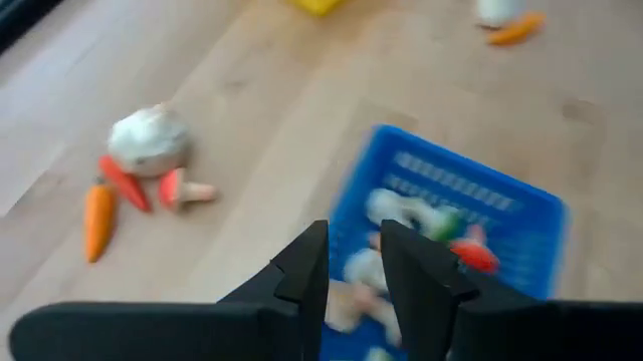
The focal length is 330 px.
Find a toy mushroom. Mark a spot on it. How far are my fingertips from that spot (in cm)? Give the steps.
Where the fingertips would meet: pixel (354, 240), depth ≈ 11.0 cm
Toy mushroom: pixel (179, 192), depth ≈ 21.1 cm
Forward = object depth − fingertip depth = 21.1 − 11.0 = 10.1 cm
Right of the fingertips ≈ -10.4 cm
Down from the fingertips ≈ -1.4 cm
Total distance = √(forward² + right² + down²) = √(10.1² + (-10.4)² + (-1.4)²) = 14.6 cm
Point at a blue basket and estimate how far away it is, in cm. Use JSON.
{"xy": [407, 165], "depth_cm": 20.4}
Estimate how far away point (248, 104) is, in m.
0.26
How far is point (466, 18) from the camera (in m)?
0.31
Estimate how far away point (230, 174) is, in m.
0.24
